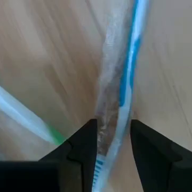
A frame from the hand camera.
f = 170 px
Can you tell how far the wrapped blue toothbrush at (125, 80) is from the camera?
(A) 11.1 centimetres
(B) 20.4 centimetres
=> A
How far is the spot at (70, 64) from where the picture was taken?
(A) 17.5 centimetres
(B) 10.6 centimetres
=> B
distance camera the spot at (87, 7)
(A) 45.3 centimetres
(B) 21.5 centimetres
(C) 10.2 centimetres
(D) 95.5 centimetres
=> C
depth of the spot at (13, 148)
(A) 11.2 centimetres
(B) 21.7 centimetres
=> A
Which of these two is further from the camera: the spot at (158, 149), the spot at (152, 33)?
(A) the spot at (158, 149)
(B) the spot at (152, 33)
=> B
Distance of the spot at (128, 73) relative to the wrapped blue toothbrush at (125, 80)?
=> 0.5 centimetres
